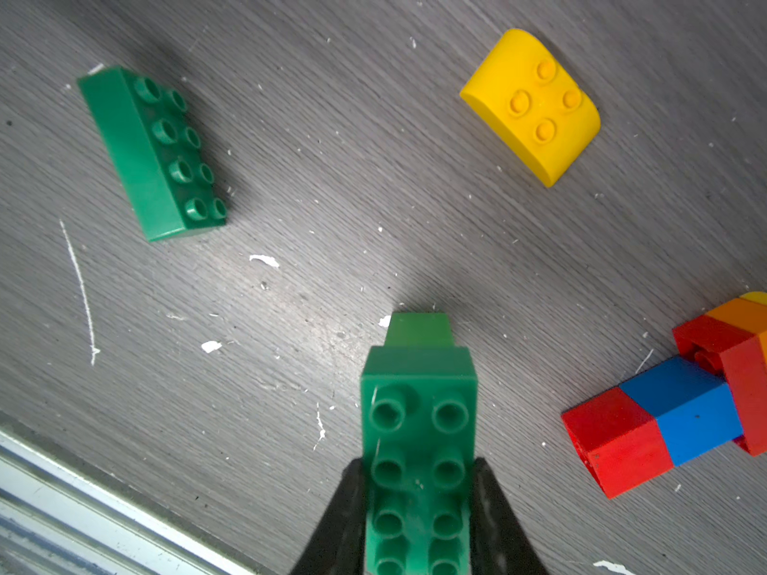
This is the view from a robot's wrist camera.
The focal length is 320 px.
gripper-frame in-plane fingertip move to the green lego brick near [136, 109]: Left 117 millimetres, up 91 millimetres
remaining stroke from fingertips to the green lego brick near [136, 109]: 83 millimetres
